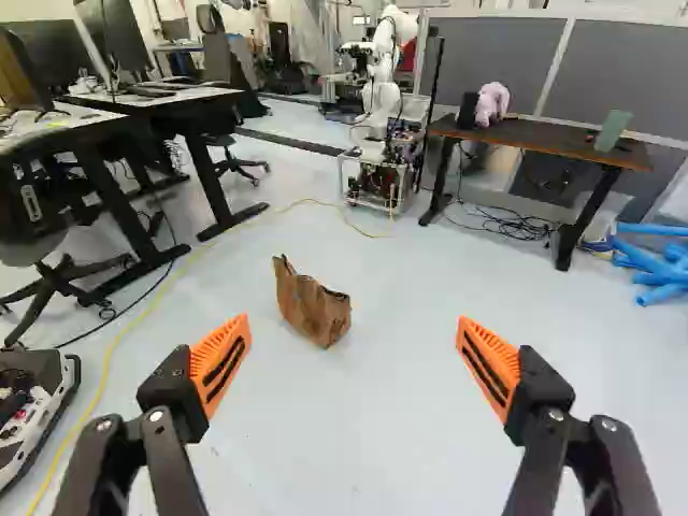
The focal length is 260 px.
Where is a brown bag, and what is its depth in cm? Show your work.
Location: (313, 303)
Edge pixels: (275, 284), (348, 330)
Size in pixels = √((348 − 275)² + (330 − 284)²) = 86 px
True size ≈ 36.8 cm
Depth = focal length × true size ÷ size in pixels = 260 × 36.8 ÷ 86 = 111.3 cm
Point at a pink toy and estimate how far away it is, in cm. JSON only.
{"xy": [491, 103], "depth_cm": 149.2}
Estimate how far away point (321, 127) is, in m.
3.946
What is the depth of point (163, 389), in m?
0.111
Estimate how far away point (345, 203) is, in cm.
210.6
